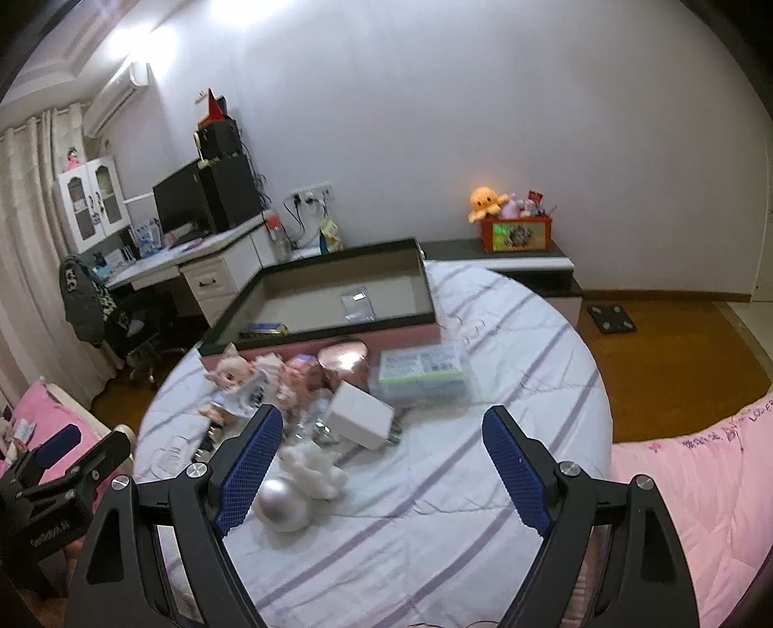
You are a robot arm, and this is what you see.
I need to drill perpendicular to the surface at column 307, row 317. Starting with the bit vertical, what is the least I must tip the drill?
0°
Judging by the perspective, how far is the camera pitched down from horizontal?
31°
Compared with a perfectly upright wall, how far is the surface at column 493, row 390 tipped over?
90°
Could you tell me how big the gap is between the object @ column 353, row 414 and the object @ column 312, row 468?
2.5 centimeters
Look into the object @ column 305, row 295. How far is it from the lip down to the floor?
5.1 centimeters
